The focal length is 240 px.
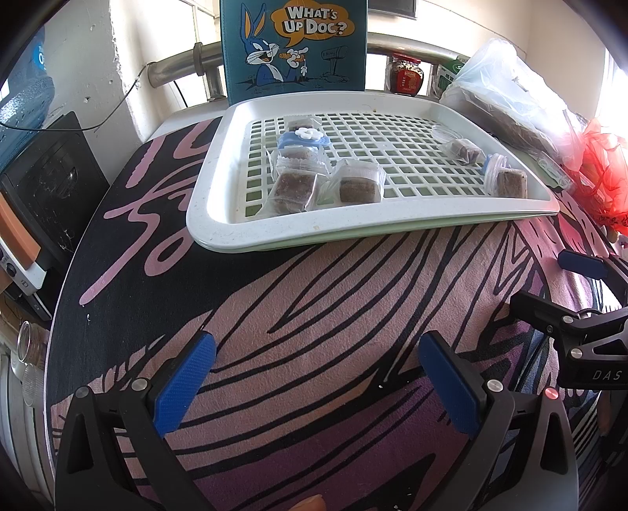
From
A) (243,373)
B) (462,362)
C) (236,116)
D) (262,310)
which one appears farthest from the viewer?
(236,116)

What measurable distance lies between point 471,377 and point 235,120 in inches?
10.97

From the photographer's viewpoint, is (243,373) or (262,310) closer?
(243,373)

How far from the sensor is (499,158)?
14.7 centimetres

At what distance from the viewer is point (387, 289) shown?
13.0 centimetres

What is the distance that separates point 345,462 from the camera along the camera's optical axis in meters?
0.077

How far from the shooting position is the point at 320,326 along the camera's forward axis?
0.118 meters

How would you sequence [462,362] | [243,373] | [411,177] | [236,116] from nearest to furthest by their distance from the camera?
[462,362] → [243,373] → [411,177] → [236,116]

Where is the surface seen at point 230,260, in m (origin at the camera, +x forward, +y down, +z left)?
(0.142, -0.002, 0.052)

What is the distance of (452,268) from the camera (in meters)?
0.137

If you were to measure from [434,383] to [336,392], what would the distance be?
0.144ft

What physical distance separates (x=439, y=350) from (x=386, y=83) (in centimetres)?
58.4

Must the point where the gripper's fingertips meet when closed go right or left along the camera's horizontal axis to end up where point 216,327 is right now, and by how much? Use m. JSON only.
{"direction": "left", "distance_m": 0.052}

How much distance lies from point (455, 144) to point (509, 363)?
20.6 cm

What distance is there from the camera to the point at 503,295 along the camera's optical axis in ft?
0.406

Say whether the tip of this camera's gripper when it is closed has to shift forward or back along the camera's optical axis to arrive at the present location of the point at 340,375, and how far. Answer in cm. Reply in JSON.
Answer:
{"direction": "back", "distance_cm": 2.8}

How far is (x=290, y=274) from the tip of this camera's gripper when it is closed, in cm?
3.3

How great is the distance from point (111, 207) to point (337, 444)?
0.283m

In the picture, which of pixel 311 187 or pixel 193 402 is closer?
pixel 193 402

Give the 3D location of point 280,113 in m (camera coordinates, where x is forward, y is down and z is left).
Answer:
(0.260, -0.189, 0.045)

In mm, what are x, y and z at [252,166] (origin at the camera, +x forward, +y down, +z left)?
(186, -81, 53)

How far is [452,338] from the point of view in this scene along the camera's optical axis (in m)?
0.111

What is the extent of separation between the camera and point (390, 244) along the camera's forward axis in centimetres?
14.9

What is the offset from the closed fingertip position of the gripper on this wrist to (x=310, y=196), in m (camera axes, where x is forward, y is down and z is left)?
(0.000, -0.072, 0.002)

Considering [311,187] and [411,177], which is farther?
[411,177]

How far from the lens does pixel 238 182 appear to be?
0.563ft

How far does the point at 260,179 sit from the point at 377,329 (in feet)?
0.445
